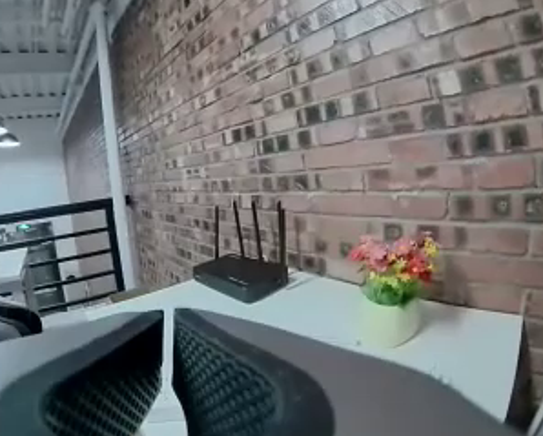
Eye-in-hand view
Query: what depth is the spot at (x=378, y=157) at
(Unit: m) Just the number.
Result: 0.644
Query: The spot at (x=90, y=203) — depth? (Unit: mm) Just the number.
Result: 1650
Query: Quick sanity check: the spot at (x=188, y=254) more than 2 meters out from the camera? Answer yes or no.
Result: No
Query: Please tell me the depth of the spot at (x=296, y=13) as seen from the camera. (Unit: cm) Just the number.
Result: 65.9
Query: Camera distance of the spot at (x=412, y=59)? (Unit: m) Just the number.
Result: 0.527
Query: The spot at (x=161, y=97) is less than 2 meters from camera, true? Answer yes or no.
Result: Yes
